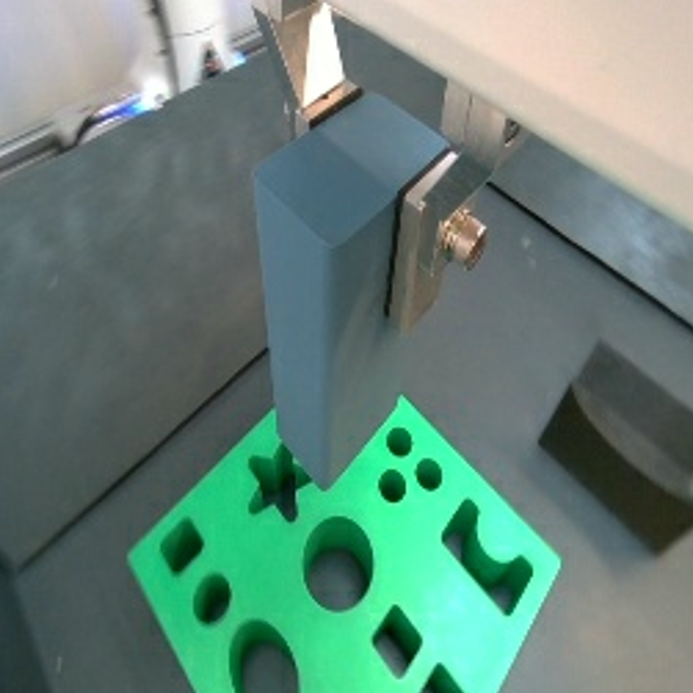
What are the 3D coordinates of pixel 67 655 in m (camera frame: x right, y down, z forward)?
(-0.215, 0.179, 0.325)

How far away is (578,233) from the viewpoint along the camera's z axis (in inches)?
22.81

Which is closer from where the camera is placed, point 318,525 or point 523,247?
point 318,525

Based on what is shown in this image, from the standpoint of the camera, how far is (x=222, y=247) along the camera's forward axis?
1.559 feet

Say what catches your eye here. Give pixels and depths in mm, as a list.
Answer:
- star cutout (274, 487): 376 mm
- green shape board (349, 561): 364 mm

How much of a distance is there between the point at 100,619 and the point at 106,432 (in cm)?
12.1

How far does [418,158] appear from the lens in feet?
0.403

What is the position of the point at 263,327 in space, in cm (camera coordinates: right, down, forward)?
(-9.0, -1.6, 47.0)

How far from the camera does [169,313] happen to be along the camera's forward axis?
1.426 ft

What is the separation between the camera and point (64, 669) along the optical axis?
320mm

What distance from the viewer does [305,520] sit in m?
0.332

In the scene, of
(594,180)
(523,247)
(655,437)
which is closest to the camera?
(655,437)

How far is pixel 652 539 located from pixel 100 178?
651mm

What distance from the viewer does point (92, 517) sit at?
37.7 centimetres

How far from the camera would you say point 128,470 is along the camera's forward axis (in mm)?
392

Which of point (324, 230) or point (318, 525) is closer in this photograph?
point (324, 230)

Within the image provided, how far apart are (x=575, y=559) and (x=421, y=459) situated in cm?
15.2

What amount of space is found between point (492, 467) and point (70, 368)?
0.414 metres
